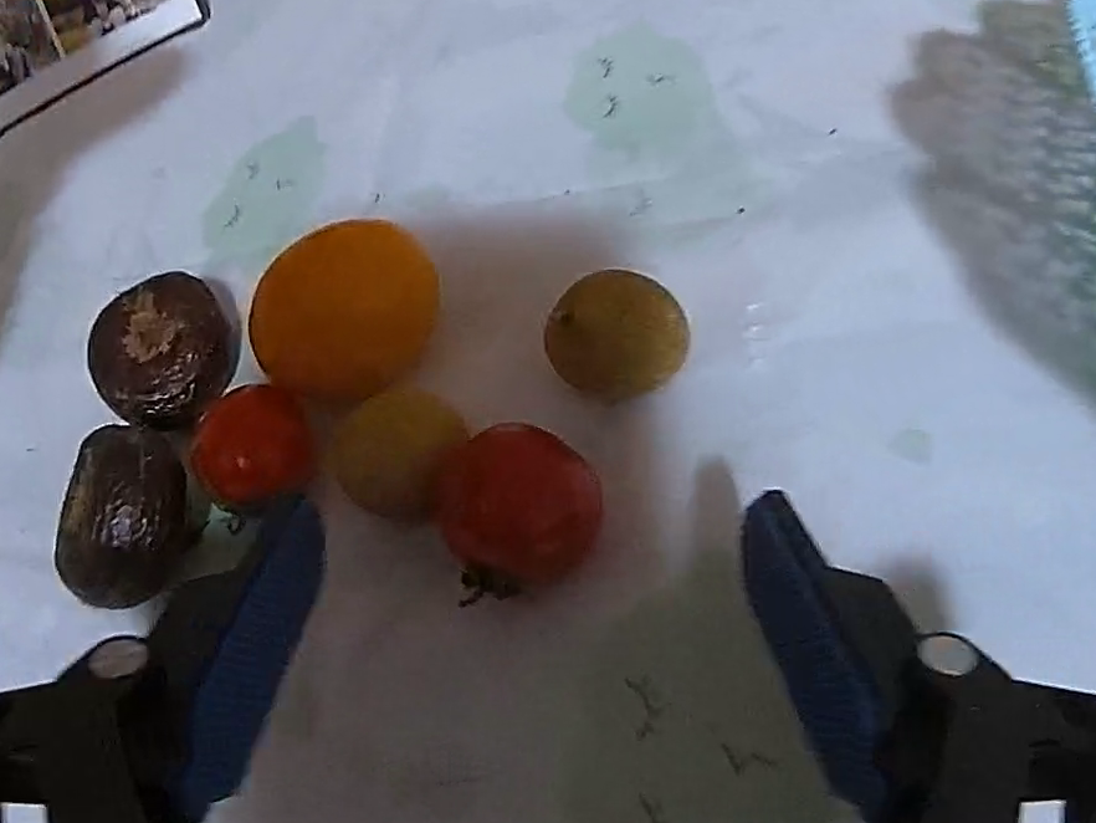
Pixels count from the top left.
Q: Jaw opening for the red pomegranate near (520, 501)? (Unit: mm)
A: 30
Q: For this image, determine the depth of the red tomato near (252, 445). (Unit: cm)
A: 14
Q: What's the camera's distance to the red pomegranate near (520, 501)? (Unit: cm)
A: 12
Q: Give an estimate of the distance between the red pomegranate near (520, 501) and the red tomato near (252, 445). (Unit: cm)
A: 6
